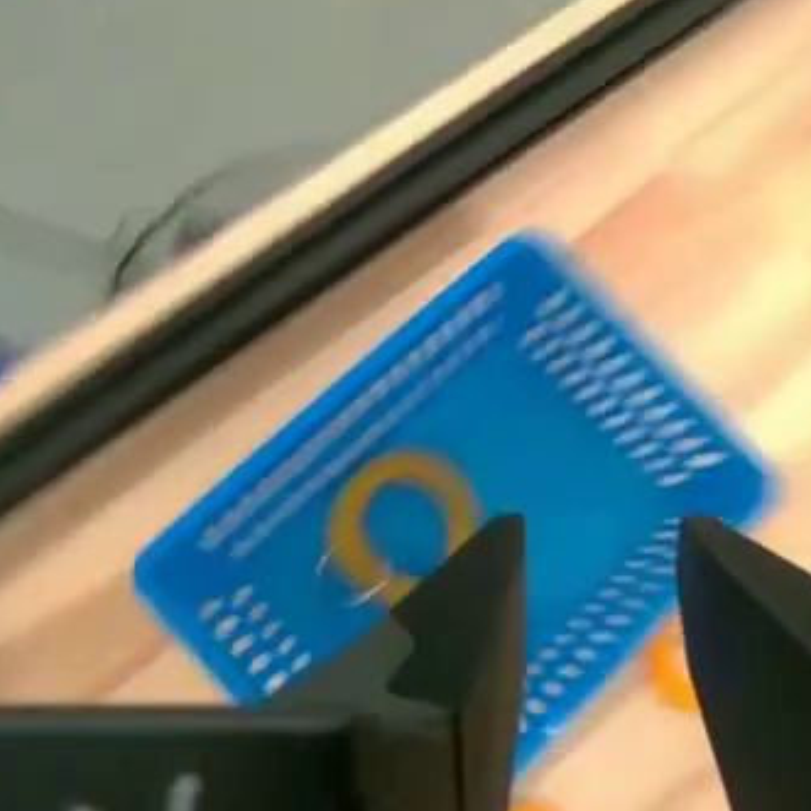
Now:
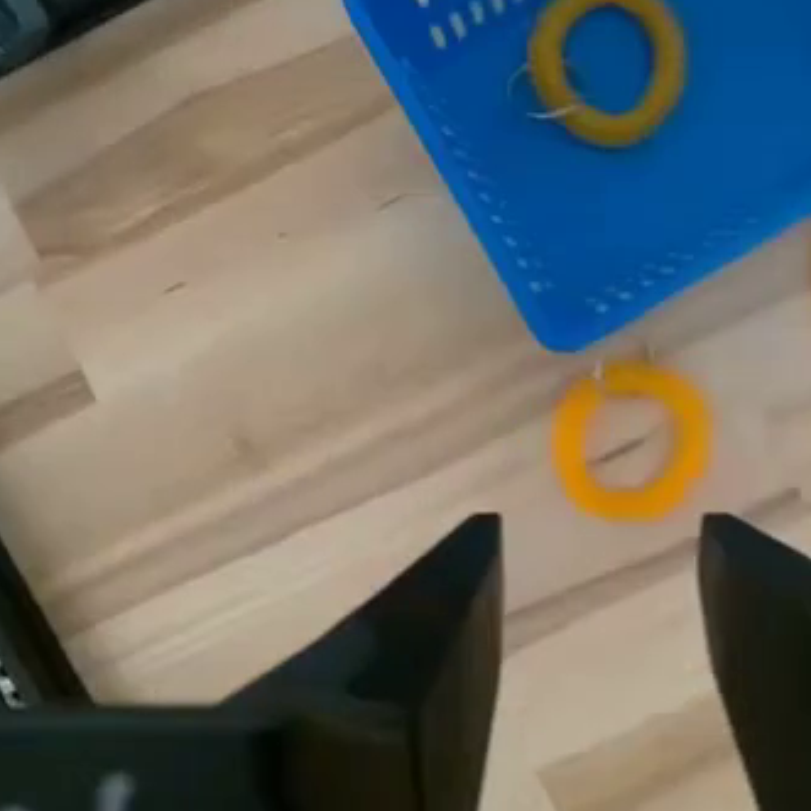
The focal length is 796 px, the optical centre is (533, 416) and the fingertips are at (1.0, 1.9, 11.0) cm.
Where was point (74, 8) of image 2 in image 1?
out of view
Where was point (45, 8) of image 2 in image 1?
out of view
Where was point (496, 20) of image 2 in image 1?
[286, 526]
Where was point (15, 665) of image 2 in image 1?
out of view
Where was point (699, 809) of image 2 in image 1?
out of view
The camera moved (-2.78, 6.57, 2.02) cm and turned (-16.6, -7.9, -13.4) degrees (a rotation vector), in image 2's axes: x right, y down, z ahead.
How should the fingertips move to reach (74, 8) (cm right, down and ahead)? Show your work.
Same point in image 1: out of view, so can't triangulate
Estimated depth ≈ 24.7 cm
Right of the camera ≈ -14.4 cm
Down from the camera ≈ -12.8 cm
From the fingertips = (right, down, depth) - fingertips = (-14.4, -12.8, 24.7) - (1.0, 1.9, 11.0) = (-15.4, -14.7, 13.7) cm
Between the fingers? no
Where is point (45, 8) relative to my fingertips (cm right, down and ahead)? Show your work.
Same point in image 1: out of view, so can't triangulate
Estimated depth ≈ 24.2 cm
Right of the camera ≈ -15.1 cm
Down from the camera ≈ -12.6 cm
From the fingertips = (right, down, depth) - fingertips = (-15.1, -12.6, 24.2) - (1.0, 1.9, 11.0) = (-16.1, -14.5, 13.2) cm
Between the fingers? no
